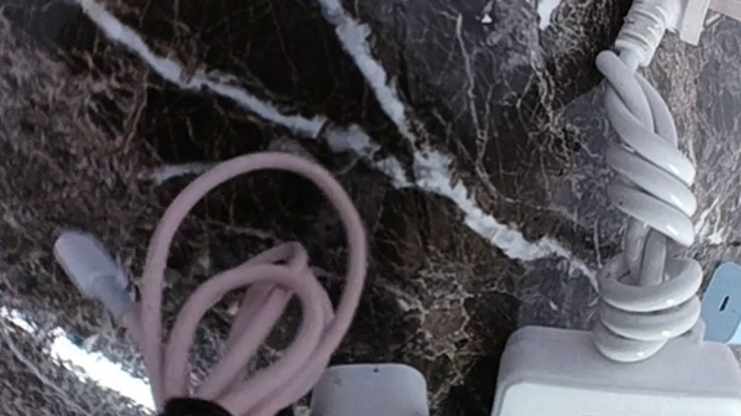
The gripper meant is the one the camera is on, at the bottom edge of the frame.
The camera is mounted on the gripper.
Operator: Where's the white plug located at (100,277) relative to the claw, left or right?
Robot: left
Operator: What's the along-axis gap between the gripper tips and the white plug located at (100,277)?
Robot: 0.011 meters
